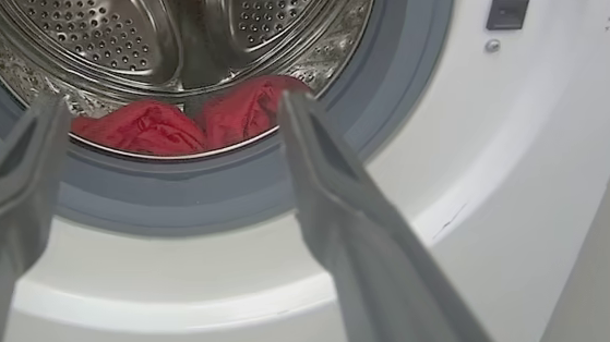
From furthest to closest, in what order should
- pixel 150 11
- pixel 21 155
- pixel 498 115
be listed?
pixel 150 11, pixel 498 115, pixel 21 155

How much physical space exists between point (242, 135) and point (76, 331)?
0.219m

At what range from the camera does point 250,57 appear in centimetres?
75.5

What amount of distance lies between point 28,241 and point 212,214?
328 millimetres

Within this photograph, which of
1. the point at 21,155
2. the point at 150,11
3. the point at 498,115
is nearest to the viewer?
the point at 21,155

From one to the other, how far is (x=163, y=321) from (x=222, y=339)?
51mm

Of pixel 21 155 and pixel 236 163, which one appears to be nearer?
pixel 21 155

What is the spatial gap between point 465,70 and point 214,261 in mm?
231

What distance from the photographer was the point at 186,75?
751 millimetres

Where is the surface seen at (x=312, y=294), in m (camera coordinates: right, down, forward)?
(0.003, 0.096, 0.458)

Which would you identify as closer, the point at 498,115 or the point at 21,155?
the point at 21,155

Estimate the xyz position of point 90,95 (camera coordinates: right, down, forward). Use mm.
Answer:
(-291, -99, 696)

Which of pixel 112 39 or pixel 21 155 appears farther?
pixel 112 39

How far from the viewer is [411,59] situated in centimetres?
36.1

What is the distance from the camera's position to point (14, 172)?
0.268 feet

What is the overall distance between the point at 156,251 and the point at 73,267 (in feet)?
0.217

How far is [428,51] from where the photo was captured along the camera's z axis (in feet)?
1.183

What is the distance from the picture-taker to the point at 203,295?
45.3cm

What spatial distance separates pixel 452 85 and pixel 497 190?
8.4cm

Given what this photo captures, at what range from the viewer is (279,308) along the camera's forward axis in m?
0.457

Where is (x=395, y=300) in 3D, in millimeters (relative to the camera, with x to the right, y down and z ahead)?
(10, 14, 68)

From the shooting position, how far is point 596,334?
79.0 cm

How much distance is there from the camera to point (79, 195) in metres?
0.374
